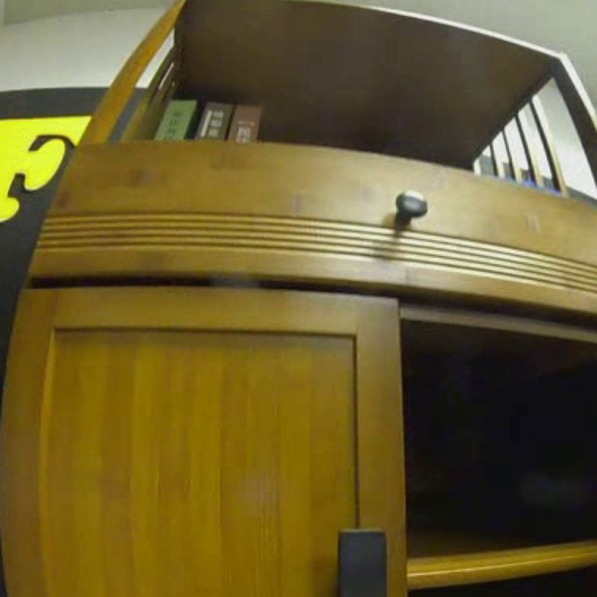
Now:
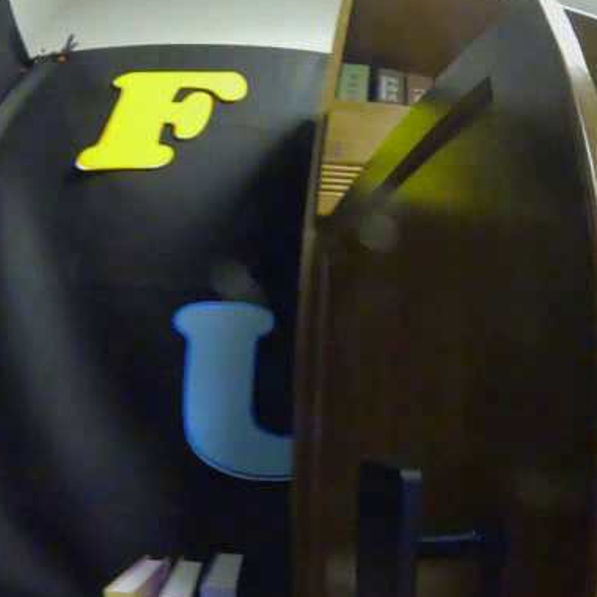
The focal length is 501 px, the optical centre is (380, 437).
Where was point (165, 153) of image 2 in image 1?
[12, 205]
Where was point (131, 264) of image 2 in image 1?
out of view
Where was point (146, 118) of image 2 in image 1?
[2, 169]
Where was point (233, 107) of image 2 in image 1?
[85, 153]
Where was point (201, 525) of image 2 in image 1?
hidden
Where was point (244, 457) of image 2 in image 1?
hidden
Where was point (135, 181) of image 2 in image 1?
out of view
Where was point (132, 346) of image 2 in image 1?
out of view
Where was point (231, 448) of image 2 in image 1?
hidden
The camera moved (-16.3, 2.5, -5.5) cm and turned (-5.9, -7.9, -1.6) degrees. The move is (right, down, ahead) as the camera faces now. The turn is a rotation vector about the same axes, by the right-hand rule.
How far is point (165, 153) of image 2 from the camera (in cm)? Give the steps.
In image 1: (12, 205)
Lens distortion: too large to triangulate
Depth by eye ≈ 69.5 cm
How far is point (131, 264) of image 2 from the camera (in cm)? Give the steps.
In image 1: out of view, so can't triangulate
Depth by eye ≈ 68.6 cm
